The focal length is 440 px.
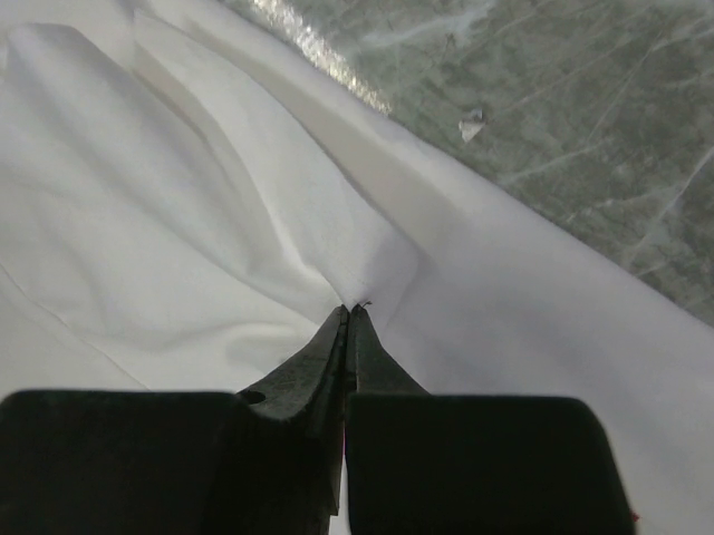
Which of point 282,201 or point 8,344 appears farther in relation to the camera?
point 8,344

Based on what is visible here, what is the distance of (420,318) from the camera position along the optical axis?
19.7 cm

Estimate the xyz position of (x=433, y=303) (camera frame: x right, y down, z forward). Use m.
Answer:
(0.030, 0.017, 0.195)

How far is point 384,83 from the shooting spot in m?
0.179

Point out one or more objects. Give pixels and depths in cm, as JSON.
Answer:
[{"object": "shirt", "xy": [167, 223], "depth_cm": 18.6}]

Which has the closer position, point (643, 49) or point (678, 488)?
point (643, 49)

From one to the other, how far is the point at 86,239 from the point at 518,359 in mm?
201

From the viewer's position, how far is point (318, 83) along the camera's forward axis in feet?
0.590

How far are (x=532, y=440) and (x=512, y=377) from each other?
0.598 feet

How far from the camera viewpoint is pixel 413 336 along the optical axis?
0.655ft

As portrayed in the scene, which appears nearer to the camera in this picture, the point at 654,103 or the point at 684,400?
the point at 654,103

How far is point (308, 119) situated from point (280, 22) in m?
0.039

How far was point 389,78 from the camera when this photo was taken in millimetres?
178

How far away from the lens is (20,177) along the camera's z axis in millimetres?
188

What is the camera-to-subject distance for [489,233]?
188mm

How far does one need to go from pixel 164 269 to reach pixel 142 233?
0.059 feet

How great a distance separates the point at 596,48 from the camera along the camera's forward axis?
6.74 inches

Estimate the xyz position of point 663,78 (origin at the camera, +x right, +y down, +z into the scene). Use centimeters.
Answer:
(11.8, -7.4, 17.2)
